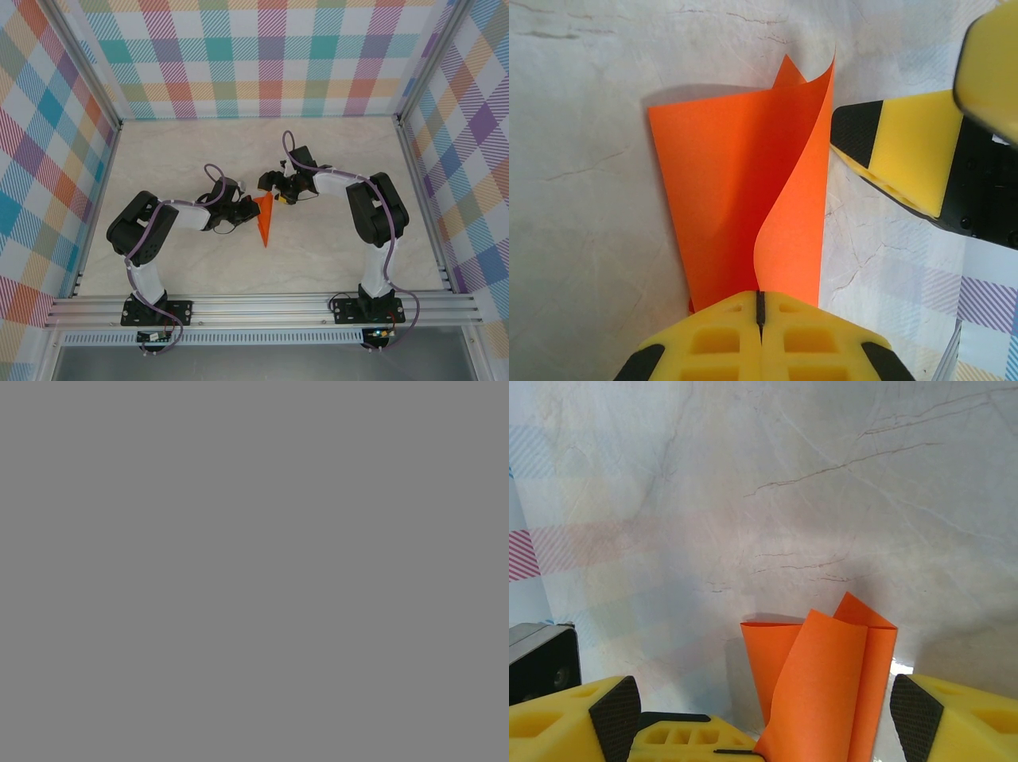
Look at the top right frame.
The along-axis distance from the fingertips to the paper seen at (748, 183) works out to 0.9 inches.
The up/down move of the end effector in its own frame that lines it up with the paper seen at (748, 183) is 1.2 inches up.
